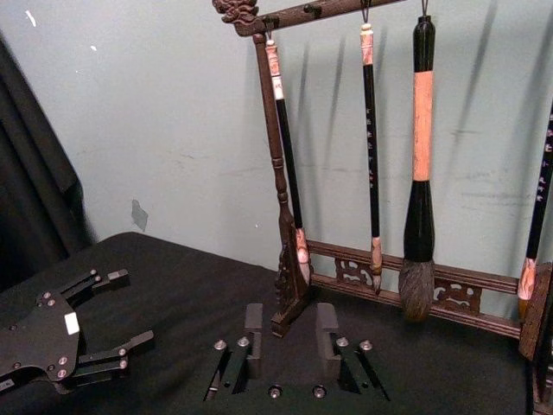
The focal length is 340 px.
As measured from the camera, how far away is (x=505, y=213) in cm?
31.2

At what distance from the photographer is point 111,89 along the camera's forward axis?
0.603 meters

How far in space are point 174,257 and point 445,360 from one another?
1.526 ft

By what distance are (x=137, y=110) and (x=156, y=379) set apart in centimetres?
42.7

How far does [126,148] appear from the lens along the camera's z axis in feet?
2.161

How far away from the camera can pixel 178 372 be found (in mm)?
387

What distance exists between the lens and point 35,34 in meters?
0.671

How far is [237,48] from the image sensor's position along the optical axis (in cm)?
41.4

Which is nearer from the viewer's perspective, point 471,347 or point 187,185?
point 471,347

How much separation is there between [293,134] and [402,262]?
0.194 m

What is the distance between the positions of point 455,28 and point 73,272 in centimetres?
69.7

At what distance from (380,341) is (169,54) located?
46.8 cm

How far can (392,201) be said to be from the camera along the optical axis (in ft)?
1.226

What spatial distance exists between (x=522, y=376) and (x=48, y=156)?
3.187 ft

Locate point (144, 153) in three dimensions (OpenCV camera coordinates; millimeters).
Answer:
(-240, -101, 628)

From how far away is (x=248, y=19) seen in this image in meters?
0.309

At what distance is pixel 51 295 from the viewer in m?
0.290

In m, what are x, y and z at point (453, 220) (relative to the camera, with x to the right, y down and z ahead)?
(0.181, 0.013, 0.342)

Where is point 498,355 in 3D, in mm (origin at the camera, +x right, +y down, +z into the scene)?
(224, 148, 336)

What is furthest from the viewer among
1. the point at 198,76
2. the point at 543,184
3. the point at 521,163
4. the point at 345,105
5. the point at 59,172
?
the point at 59,172

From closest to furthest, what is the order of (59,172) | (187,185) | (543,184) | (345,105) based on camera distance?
(543,184) → (345,105) → (187,185) → (59,172)

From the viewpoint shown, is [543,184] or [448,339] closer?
[543,184]

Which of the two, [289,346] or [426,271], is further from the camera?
[289,346]
